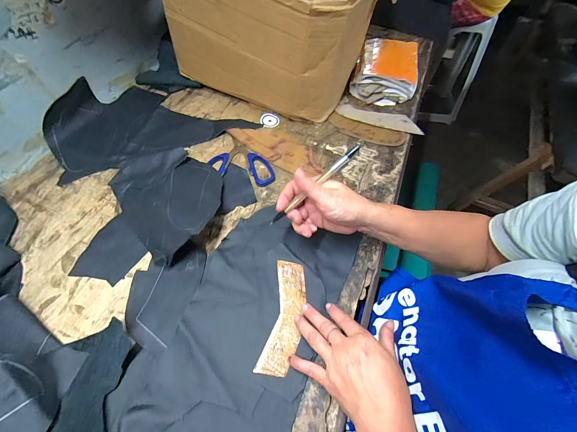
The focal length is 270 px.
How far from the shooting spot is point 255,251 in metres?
0.394

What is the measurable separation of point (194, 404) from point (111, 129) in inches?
20.27

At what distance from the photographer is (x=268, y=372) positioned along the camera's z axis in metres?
0.309

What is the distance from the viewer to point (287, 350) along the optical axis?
32.3 centimetres

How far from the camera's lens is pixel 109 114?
565 mm

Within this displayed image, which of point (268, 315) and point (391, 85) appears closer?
point (268, 315)

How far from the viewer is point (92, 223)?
0.418 metres

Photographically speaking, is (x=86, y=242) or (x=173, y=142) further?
(x=173, y=142)

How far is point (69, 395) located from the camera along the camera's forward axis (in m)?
0.282

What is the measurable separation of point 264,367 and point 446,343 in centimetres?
19.5

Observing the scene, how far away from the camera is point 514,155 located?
1464 millimetres

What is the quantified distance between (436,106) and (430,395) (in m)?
1.978

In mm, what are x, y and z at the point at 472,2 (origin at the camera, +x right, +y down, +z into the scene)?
(837, -972, 1217)

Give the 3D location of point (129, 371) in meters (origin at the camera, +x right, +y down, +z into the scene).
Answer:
(-0.181, 0.176, 0.304)

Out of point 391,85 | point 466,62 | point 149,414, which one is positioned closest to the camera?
point 149,414

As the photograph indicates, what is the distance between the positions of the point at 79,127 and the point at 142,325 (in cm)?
42.9

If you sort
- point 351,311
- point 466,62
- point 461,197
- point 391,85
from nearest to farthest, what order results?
point 351,311 < point 391,85 < point 461,197 < point 466,62

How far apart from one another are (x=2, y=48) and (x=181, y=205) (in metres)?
0.365

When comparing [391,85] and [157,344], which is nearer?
[157,344]

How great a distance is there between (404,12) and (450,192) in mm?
1018

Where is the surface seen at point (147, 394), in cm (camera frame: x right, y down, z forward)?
(-15.4, 19.5, 29.2)

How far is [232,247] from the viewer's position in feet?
1.294

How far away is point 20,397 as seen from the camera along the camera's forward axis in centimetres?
25.9
